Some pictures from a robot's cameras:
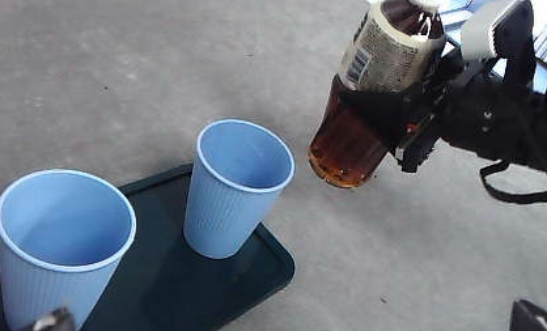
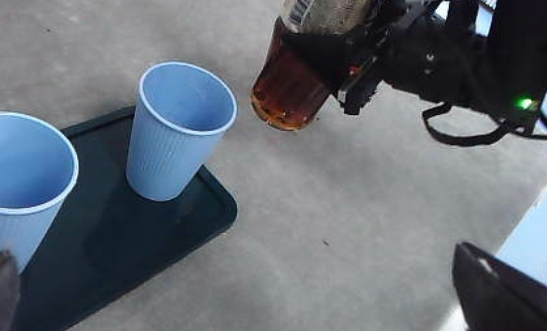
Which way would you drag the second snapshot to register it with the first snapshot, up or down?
down
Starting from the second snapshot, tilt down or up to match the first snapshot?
up
